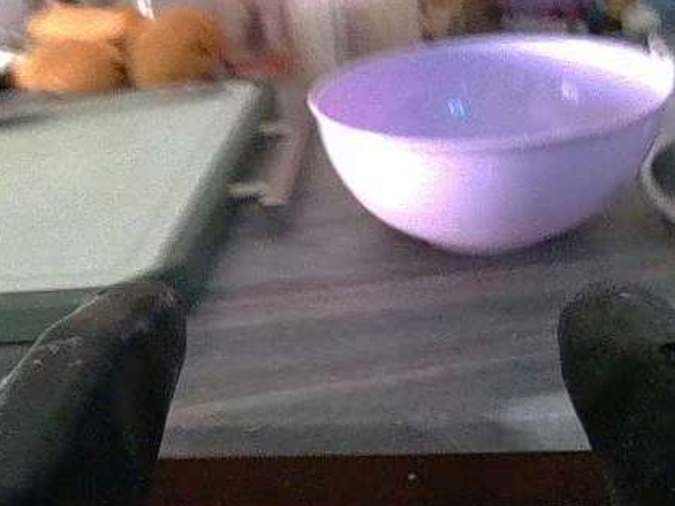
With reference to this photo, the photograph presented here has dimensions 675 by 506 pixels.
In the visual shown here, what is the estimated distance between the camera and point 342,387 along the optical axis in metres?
0.211

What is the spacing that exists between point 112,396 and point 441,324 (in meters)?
0.174

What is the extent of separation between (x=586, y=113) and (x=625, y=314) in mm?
224

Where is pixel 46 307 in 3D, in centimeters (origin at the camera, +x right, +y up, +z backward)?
(-11.0, -2.1, -24.8)

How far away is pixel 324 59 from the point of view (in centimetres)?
44.1

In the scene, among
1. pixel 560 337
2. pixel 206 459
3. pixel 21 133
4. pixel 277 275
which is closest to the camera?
pixel 560 337

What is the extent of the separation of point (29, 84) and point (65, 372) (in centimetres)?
52.3

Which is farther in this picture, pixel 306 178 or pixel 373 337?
pixel 306 178

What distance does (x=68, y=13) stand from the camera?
1.887 feet

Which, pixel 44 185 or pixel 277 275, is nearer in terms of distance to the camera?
pixel 277 275

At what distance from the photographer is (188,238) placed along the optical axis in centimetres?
27.0

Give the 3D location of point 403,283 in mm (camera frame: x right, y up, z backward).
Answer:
(26, -12, -257)

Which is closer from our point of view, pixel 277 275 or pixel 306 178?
pixel 277 275

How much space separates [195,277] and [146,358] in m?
0.188

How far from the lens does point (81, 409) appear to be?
0.063 meters

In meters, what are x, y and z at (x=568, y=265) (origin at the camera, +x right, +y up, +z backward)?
(0.088, -0.005, -0.252)

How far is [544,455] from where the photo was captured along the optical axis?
0.655 ft

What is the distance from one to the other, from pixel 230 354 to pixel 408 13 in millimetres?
301

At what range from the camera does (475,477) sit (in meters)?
0.209

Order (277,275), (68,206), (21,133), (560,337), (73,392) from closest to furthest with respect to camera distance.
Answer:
(73,392) < (560,337) < (277,275) < (68,206) < (21,133)

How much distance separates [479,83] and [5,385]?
11.37 inches

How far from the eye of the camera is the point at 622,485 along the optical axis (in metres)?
0.081

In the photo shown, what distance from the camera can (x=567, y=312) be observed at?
0.100m
